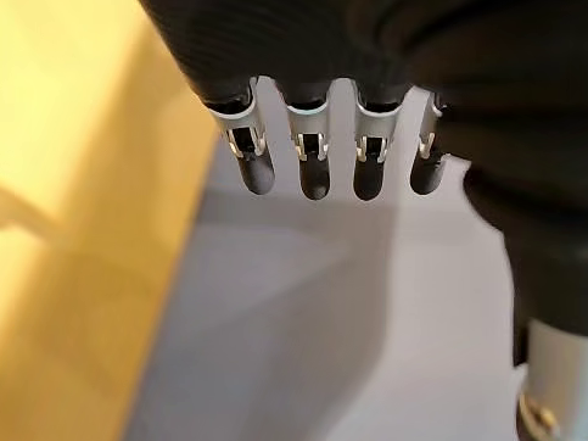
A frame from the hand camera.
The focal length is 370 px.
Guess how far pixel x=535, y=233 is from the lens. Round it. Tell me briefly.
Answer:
Roughly 0.07 meters.
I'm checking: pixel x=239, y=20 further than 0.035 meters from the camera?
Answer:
Yes
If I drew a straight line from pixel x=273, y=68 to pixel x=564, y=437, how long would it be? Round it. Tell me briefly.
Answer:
About 0.13 meters, straight-line.
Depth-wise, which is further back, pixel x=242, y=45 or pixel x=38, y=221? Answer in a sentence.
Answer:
The more distant is pixel x=38, y=221.
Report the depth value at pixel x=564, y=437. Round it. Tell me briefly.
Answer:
Close to 0.10 meters.
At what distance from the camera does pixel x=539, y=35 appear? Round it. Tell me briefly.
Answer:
0.04 meters, roughly.
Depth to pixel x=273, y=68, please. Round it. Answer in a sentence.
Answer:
Pixel x=273, y=68 sits about 0.09 meters away.
